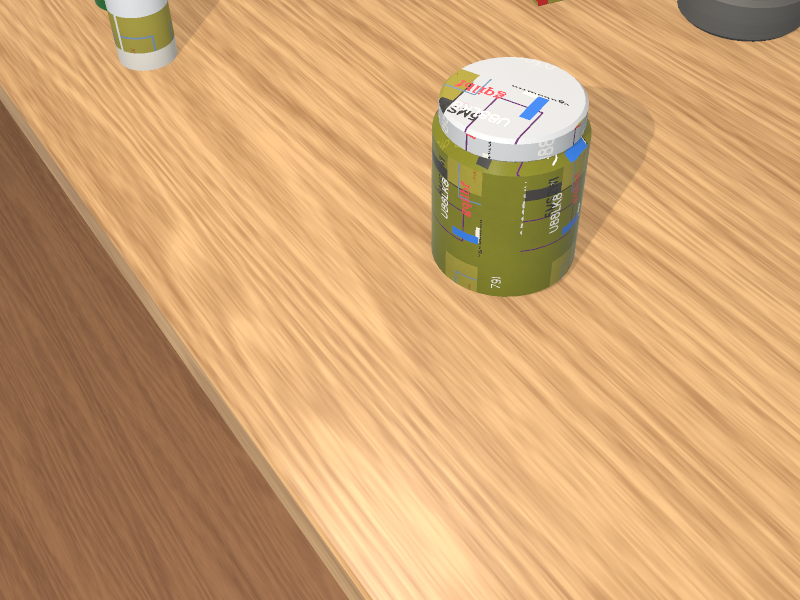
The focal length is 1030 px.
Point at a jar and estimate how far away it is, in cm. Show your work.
Position in the image: (508, 175)
Edges: (509, 296), (512, 57)
Apparent size = sqrt((512 - 509)^2 + (296 - 57)^2) = 239 px
Physical size: about 13.4 cm
Depth = focal length * physical size / apparent size = 1030 * 13.4 / 239 = 57.7 cm
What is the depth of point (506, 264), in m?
0.579
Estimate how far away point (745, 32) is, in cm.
78.6
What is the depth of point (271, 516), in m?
1.347
